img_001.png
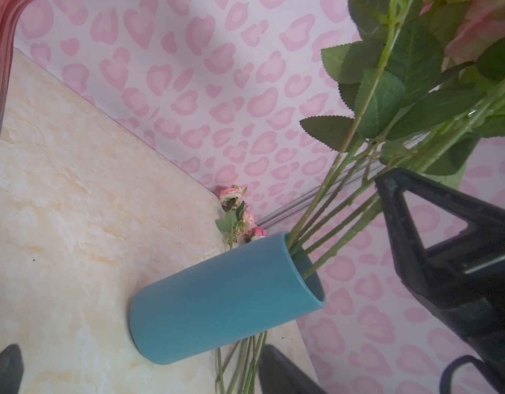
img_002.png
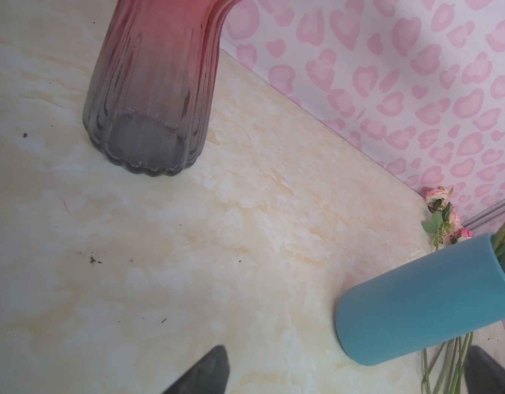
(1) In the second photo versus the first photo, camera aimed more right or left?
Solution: Left
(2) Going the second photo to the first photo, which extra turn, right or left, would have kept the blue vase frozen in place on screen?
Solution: Left
